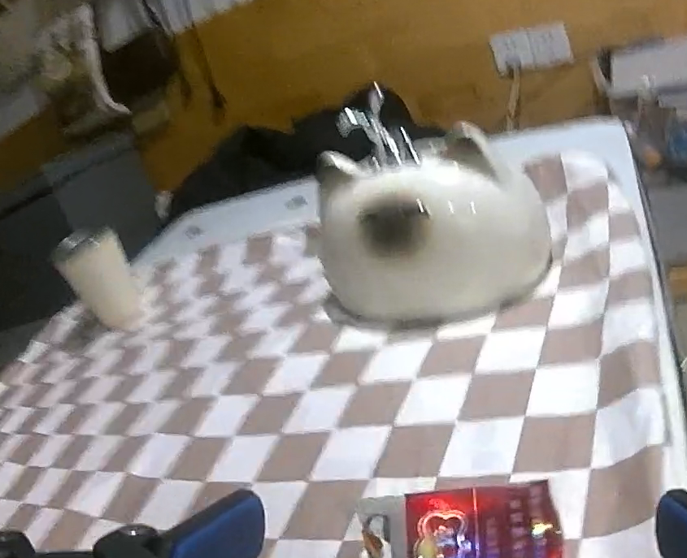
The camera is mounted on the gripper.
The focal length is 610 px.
How much is the distance from the packet at column 473, row 555 to point column 578, row 1, in centimetres?
126.2

depth from camera for point column 578, row 1
(in centimetres)
114.8

Looking at this photo, would you say point column 295, row 486 is nearer to the camera than the packet at column 473, row 555?
No.

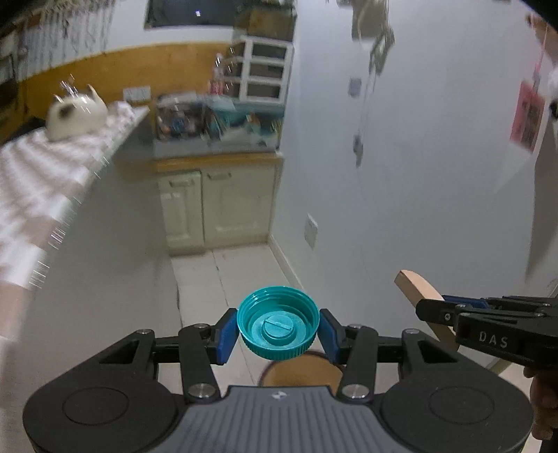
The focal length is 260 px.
How much is the distance from point column 165, row 63 to the pale floor at column 227, row 275, in centimetres?
128.0

depth from camera for the pale floor at column 227, row 275
(in centimetres)
122.2

Looking at this photo, would you say point column 134, row 140 is nearer to the camera than point column 218, row 262?
Yes.

